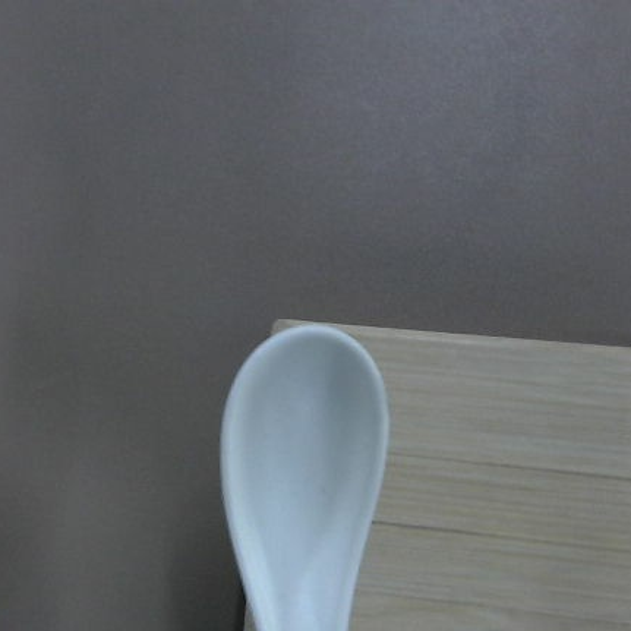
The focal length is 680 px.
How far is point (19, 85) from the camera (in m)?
0.262
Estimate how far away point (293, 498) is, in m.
0.154
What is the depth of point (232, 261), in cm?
24.9
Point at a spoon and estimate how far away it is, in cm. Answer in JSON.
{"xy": [306, 413], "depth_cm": 16.0}
